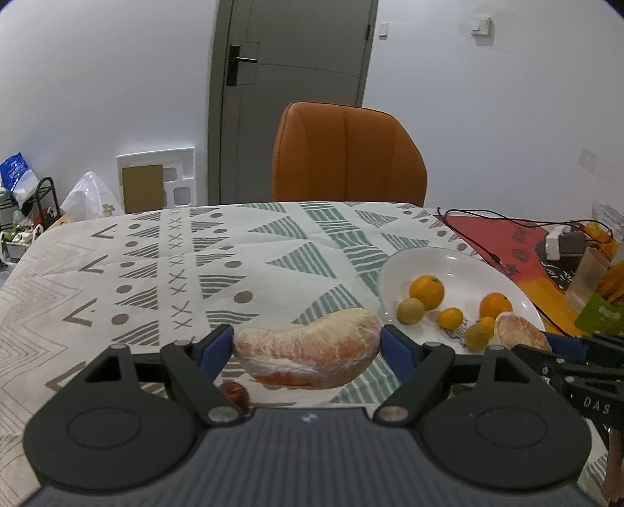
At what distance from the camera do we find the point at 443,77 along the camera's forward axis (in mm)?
934

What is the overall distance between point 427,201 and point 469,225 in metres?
0.70

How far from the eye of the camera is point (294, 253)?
35.0 centimetres

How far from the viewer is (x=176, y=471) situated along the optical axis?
0.127 ft

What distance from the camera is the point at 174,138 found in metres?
1.35

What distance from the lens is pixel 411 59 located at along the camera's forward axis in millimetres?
1085

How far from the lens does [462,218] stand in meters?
0.56

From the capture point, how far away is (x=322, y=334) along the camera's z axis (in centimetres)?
12.6

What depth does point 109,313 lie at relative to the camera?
0.23m

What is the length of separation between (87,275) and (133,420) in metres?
0.31

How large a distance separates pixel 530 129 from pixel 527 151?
0.07m

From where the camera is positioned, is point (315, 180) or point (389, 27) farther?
point (389, 27)

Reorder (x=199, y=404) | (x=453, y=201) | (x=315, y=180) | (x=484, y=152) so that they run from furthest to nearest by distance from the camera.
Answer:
(x=453, y=201) > (x=484, y=152) > (x=315, y=180) > (x=199, y=404)

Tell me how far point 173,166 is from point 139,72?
582 millimetres

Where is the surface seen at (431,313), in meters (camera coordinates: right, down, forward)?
(0.132, 0.057, 0.288)

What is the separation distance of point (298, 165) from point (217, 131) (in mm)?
1024

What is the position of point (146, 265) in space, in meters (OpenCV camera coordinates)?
(-0.188, 0.006, 0.298)

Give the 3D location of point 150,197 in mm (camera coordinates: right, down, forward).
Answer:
(-879, -352, 1419)

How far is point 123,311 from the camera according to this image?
235mm

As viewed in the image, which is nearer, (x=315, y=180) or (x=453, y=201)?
(x=315, y=180)

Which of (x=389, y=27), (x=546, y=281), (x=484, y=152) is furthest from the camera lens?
(x=389, y=27)

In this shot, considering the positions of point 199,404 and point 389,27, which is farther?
point 389,27

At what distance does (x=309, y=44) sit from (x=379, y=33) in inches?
16.26
